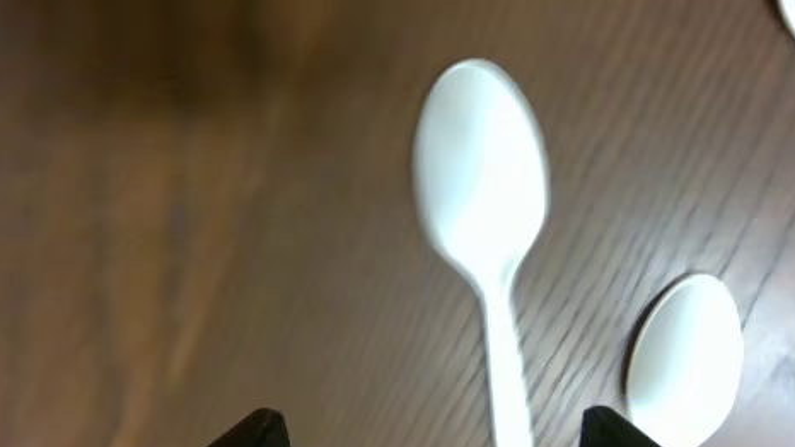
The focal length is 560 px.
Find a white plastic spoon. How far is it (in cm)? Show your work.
Pixel: (690, 343)
Endpoints: (631, 354), (740, 377)
Size in the image = √((740 − 631)² + (377 − 354)²) = 111 px
True size ≈ 3.8 cm
Depth = focal length × true size ÷ size in the image = 560 × 3.8 ÷ 111 = 19.2 cm
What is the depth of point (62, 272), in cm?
18.0
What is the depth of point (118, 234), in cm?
17.6
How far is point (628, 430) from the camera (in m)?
0.08
